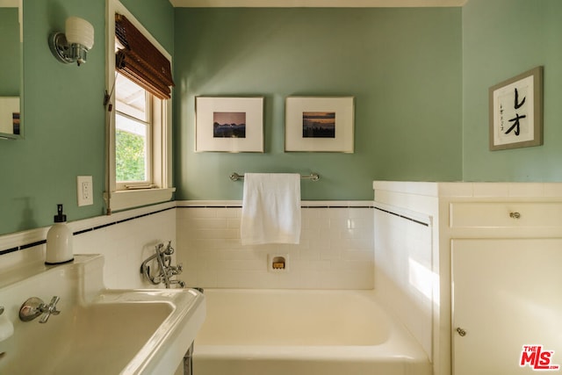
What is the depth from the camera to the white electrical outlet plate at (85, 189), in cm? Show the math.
Opposite edges: (84, 175), (85, 205)
True size across the line of sight ≈ 11.9 cm
Size in pixels = √((85 − 84)² + (205 − 175)²) = 30 px
Focal length ≈ 260 px
Depth = focal length × true size / size in pixels = 260 × 11.9 / 30 = 103.1 cm
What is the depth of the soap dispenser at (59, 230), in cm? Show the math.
Opposite edges: (59, 203), (59, 264)
True size across the line of sight ≈ 17.9 cm
Size in pixels = 264 − 203 = 61 px
Depth = focal length × true size / size in pixels = 260 × 17.9 / 61 = 76.3 cm
